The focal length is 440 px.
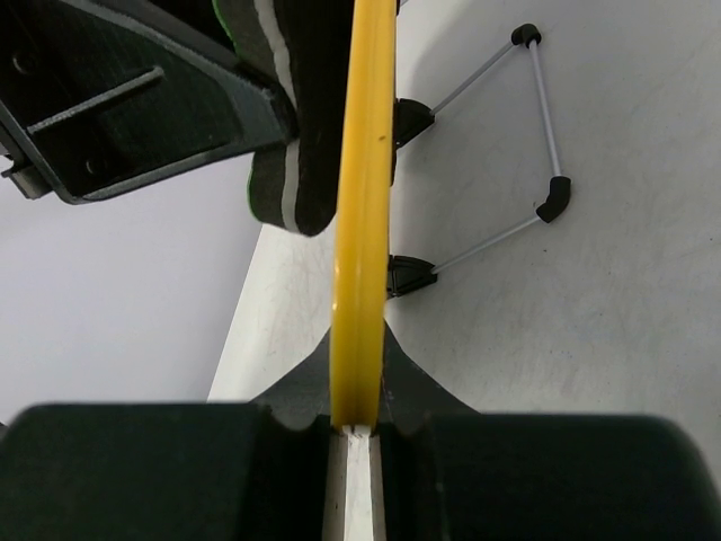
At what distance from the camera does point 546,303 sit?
8.95 inches

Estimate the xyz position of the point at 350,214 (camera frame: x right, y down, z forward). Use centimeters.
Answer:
(-0.2, -1.0, 7.1)

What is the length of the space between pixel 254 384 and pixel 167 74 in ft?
1.714

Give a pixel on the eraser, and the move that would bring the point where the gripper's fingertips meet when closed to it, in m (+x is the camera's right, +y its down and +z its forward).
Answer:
(320, 124), offset (-0.009, -0.057, -0.035)

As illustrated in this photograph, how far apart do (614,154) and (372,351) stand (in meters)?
0.207

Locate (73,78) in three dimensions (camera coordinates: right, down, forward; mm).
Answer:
(-83, -57, 126)

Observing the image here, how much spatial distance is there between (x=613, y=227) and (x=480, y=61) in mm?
204

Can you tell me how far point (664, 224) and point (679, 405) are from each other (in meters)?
0.075

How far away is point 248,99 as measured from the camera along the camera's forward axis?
0.346ft

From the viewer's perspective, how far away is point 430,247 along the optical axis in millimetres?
330

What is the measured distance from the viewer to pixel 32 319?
2.303 feet

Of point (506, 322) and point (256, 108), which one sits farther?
point (506, 322)

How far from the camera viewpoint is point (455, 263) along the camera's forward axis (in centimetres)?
30.0

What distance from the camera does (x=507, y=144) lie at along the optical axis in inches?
11.38

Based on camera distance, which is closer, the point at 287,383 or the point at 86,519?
the point at 86,519

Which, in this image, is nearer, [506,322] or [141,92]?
[141,92]

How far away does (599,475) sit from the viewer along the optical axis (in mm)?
30

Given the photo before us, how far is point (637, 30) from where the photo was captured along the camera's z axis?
22.8 cm
